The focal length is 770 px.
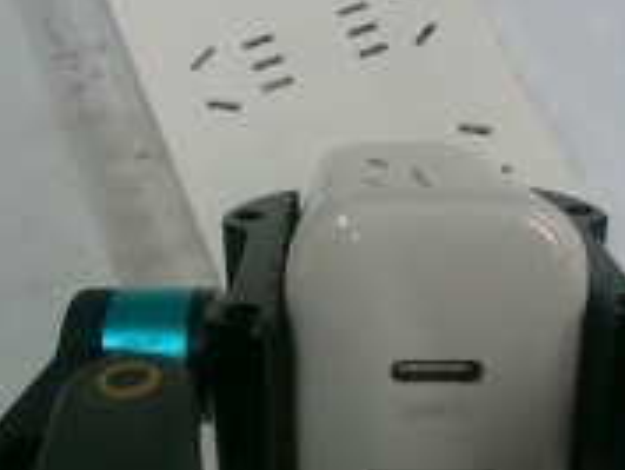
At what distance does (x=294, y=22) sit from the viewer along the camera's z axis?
0.196 meters

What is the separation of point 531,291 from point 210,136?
118 mm

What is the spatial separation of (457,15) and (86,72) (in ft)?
0.342

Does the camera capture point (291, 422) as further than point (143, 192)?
No

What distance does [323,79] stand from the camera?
0.191 meters

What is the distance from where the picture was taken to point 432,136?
0.613 ft

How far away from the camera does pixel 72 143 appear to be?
0.711 feet

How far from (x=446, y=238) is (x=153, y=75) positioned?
12.8cm

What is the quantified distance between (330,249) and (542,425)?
0.032 metres

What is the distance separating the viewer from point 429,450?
8.8 centimetres

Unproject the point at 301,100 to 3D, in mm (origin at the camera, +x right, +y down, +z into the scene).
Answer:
(-2, -32, 189)

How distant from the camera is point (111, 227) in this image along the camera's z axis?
20.9 centimetres

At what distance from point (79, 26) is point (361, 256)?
174 mm

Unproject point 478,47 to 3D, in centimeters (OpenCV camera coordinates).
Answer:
(4.2, -4.7, 19.5)

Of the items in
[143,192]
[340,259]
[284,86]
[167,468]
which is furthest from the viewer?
[143,192]

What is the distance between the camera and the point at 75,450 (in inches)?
2.56

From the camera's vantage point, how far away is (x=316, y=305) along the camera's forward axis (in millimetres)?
85

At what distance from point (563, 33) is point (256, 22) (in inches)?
3.81

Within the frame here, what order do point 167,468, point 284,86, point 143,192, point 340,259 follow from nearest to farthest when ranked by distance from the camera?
point 167,468 → point 340,259 → point 284,86 → point 143,192

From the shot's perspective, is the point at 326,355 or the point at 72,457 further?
the point at 326,355

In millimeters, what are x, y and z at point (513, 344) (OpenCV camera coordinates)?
(22, 12, 84)

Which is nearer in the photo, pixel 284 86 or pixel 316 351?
pixel 316 351

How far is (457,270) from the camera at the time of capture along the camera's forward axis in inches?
3.24
